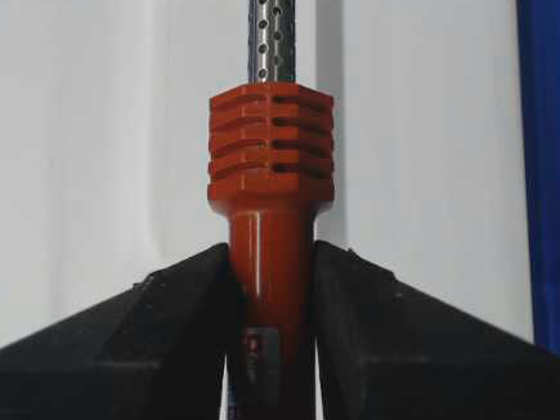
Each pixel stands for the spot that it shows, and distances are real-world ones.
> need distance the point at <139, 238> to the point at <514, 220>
5.5 inches.
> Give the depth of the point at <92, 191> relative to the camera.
12.3 inches.
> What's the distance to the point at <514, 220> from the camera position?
12.5 inches.
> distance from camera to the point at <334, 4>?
12.9 inches.
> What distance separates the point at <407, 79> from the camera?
12.8 inches.
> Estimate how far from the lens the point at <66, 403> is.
2.9 inches.
